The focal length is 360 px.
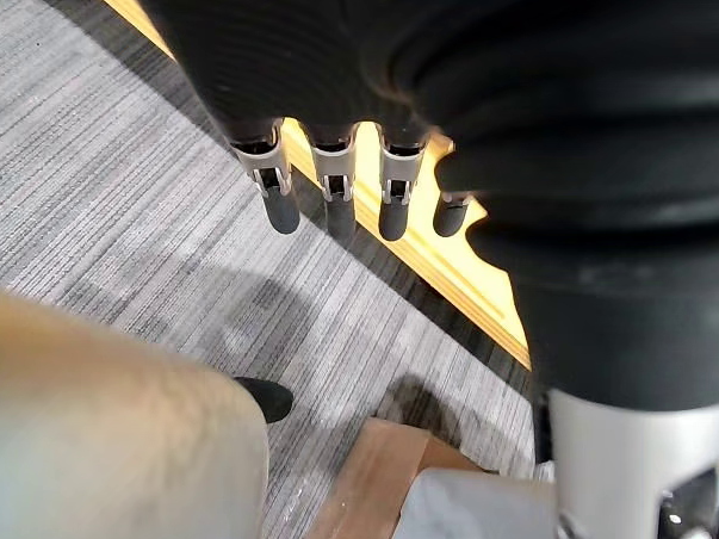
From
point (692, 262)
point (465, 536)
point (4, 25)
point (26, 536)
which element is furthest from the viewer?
point (4, 25)

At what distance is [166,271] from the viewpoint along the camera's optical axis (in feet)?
1.833

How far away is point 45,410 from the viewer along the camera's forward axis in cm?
9.7

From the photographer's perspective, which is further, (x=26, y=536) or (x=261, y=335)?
(x=261, y=335)

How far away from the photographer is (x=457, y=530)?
35.5cm

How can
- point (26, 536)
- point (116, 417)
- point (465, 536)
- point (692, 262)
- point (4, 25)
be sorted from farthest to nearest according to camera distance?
point (4, 25) > point (465, 536) > point (116, 417) > point (26, 536) > point (692, 262)

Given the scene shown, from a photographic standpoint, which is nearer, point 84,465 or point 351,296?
point 84,465

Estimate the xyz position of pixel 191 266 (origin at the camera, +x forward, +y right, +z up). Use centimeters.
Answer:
(57.4, -25.9, 0.3)

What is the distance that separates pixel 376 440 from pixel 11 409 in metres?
0.542

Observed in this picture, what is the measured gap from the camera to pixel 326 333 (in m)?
0.638

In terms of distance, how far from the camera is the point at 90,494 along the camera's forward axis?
93mm

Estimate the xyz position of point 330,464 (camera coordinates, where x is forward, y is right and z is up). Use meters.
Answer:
(0.593, -0.048, -0.327)

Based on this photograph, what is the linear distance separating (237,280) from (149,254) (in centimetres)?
12.8

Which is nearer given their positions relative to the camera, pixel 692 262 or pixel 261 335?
pixel 692 262

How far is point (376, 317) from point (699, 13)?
0.663m

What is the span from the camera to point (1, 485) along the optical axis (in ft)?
0.267

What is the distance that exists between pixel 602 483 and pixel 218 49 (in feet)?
0.345

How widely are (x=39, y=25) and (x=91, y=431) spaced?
725mm

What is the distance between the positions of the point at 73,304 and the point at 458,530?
0.555 m

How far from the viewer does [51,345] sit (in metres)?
0.114

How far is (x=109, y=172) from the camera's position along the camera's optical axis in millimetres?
557

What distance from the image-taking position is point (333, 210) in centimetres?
18.1

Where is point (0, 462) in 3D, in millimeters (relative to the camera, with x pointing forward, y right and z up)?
(84, -83, -45)
